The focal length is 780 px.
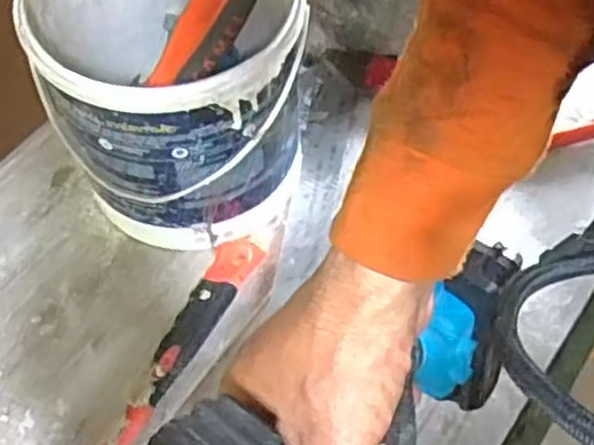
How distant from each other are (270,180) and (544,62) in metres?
0.319

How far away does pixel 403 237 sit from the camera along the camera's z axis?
296 millimetres

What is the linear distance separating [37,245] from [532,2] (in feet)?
1.511

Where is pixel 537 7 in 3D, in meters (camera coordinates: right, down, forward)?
(0.084, -0.075, 0.268)

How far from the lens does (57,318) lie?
1.907 ft

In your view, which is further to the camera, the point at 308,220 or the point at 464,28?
the point at 308,220

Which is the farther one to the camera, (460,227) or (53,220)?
(53,220)

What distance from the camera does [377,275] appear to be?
0.300 m

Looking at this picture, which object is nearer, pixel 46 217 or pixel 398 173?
pixel 398 173

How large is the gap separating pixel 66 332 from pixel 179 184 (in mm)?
146

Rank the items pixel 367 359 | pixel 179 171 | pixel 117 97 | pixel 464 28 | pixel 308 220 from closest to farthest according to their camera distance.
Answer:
1. pixel 464 28
2. pixel 367 359
3. pixel 117 97
4. pixel 179 171
5. pixel 308 220

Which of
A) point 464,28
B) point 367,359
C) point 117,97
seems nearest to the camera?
point 464,28

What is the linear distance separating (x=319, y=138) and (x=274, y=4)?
5.29 inches

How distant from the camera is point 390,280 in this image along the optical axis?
0.982 feet

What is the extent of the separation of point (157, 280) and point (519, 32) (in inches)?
15.03

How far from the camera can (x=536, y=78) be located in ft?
0.914

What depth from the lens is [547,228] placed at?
62.6 cm

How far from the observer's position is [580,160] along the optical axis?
0.658 metres

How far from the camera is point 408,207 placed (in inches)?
11.54

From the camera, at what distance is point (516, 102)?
0.926ft

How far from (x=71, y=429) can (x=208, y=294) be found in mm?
131

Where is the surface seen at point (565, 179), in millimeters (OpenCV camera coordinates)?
(226, -37, 651)

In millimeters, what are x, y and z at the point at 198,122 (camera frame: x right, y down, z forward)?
(-61, -62, 483)
